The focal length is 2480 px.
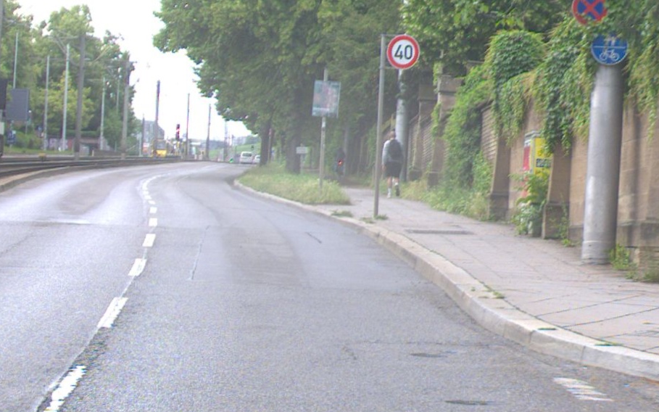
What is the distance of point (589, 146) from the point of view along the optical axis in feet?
111

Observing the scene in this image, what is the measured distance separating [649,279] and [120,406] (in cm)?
1246

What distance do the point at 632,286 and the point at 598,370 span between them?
22.2 feet

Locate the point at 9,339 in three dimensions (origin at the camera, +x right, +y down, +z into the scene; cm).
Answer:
(-220, 91, 1727)

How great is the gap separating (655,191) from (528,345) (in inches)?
392

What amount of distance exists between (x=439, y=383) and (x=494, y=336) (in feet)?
12.3

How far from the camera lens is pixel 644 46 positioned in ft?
91.0

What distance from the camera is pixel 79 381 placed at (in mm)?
14654

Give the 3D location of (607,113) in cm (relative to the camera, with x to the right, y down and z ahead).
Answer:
(357, -117, 3170)

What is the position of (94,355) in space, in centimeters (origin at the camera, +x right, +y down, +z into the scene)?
(-153, 97, 1635)

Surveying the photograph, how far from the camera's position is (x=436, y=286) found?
24536mm

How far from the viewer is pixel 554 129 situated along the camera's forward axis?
39823 mm

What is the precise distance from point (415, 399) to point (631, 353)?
2.79m

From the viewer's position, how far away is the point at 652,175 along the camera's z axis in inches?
1112

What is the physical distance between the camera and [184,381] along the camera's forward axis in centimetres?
1505

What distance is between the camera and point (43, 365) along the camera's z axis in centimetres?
1555

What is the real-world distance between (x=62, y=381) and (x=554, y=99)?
25.3m

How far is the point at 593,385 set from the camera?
15.8m
